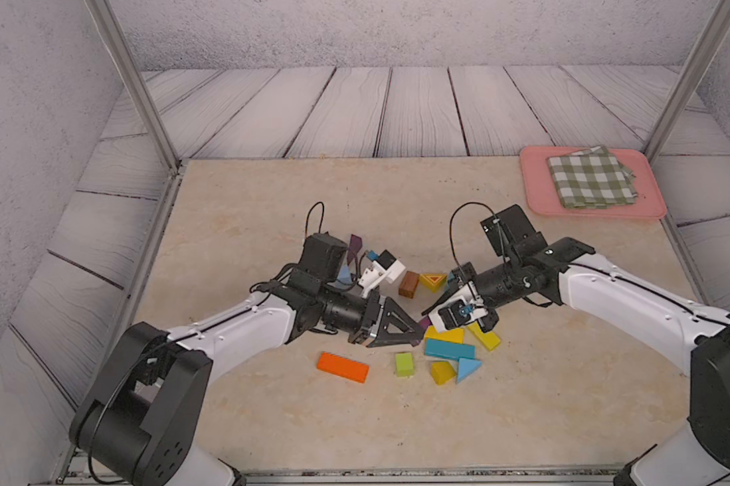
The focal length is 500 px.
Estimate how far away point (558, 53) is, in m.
1.054
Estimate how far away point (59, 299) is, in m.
0.840
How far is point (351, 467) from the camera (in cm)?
80.8
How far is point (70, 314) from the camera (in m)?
0.865
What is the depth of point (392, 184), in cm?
120.6
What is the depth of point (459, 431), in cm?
83.3
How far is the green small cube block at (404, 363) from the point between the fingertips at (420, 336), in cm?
13.4
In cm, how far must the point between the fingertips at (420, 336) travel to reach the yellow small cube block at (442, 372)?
14.4
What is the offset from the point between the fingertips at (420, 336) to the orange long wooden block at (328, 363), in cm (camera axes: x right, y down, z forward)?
-15.7, 8.8, 14.3
